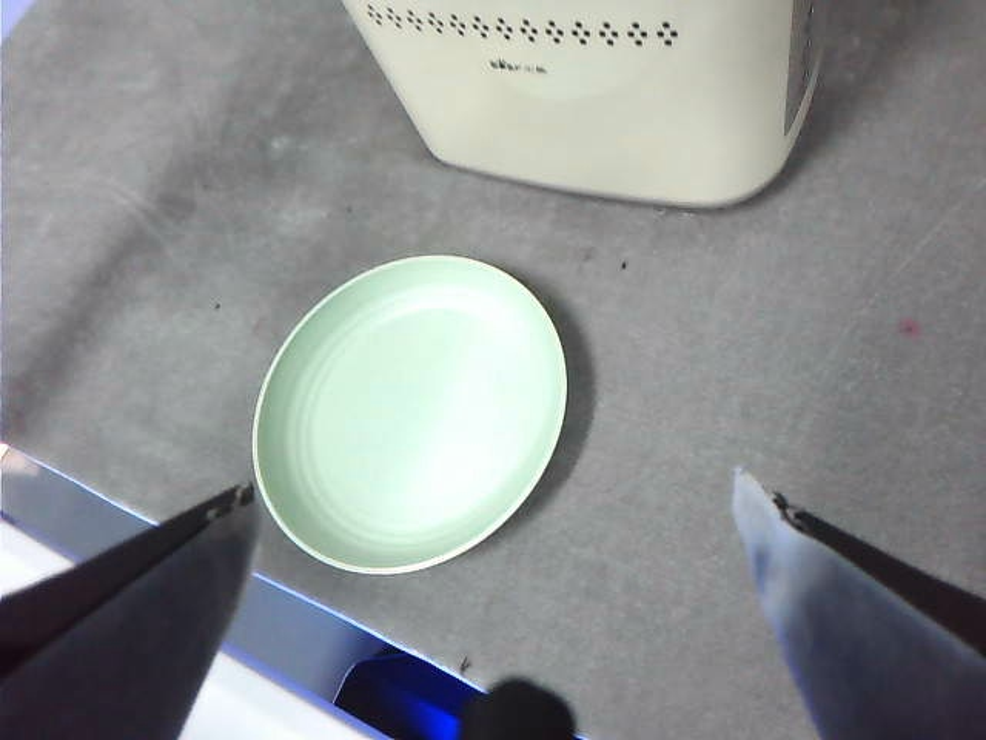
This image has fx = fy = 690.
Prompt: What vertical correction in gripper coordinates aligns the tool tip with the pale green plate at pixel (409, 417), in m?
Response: down: 0.110 m

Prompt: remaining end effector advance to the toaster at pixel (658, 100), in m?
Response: 0.251 m

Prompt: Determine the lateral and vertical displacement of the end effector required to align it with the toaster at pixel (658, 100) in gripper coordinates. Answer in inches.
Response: right: 3.0 in / up: 2.8 in

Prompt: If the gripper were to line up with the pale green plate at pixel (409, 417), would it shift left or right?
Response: left

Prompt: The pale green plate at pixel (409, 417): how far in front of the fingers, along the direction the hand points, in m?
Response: 0.270 m

